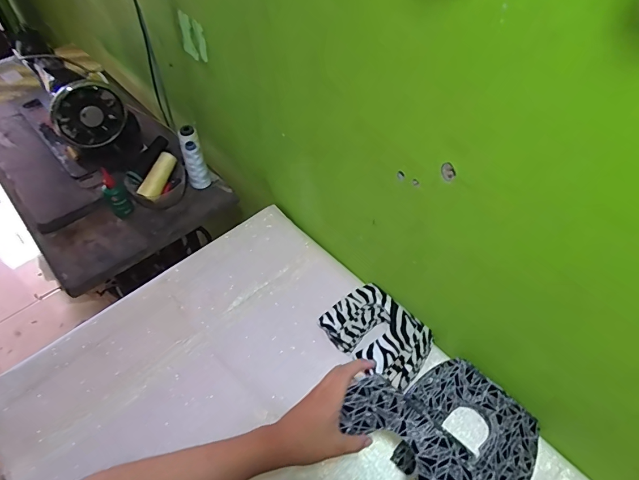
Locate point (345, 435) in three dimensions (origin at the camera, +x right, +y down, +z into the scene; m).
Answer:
(0.030, 0.222, 0.457)

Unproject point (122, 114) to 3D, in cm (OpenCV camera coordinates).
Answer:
(-41.9, -26.6, 85.1)

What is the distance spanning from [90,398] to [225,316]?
24.0 cm

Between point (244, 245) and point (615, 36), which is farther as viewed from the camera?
point (244, 245)

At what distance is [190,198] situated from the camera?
926mm

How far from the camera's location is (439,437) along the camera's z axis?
0.463 meters

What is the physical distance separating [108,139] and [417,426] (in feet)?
2.695

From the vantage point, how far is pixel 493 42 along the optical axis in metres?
0.352

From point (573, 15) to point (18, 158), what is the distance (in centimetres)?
118.7

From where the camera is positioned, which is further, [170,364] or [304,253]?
[304,253]

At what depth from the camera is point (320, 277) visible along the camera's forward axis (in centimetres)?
78.2

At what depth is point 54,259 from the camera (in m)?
0.807

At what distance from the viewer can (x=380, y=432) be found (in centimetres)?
59.7

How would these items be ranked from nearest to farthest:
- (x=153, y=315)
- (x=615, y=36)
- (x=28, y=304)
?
(x=615, y=36), (x=153, y=315), (x=28, y=304)

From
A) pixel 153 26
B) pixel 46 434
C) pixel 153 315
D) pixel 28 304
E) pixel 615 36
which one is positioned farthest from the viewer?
pixel 28 304

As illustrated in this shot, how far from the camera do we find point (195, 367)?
26.44 inches

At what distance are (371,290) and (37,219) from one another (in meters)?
0.702

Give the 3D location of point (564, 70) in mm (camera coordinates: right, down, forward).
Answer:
(198, -137, 324)

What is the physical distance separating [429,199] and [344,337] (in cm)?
28.8

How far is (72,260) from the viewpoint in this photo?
0.813 metres

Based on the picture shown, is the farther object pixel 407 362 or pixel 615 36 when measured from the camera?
pixel 407 362

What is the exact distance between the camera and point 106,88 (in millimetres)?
814

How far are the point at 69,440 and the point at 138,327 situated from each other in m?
0.191
